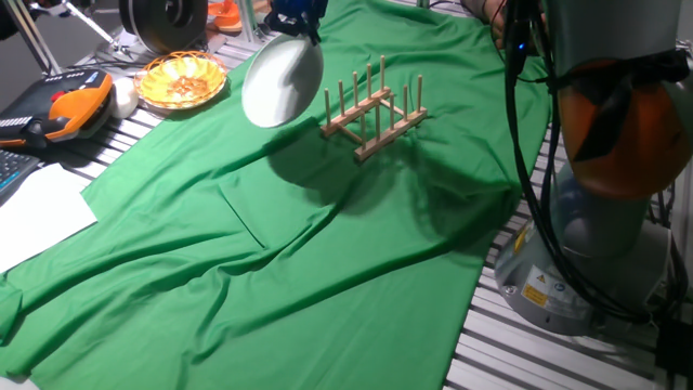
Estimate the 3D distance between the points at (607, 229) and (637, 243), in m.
0.044
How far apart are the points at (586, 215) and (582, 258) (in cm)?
5.9
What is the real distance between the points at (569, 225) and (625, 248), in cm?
7.4
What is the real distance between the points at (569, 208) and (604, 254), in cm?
7.3
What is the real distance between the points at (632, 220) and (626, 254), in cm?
4.5
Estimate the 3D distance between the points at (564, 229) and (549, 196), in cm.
5.2
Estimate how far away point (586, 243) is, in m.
0.657
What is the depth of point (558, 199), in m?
0.684
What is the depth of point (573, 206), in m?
0.670
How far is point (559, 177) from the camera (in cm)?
69.4
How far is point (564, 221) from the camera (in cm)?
67.1
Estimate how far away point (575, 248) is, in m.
0.664
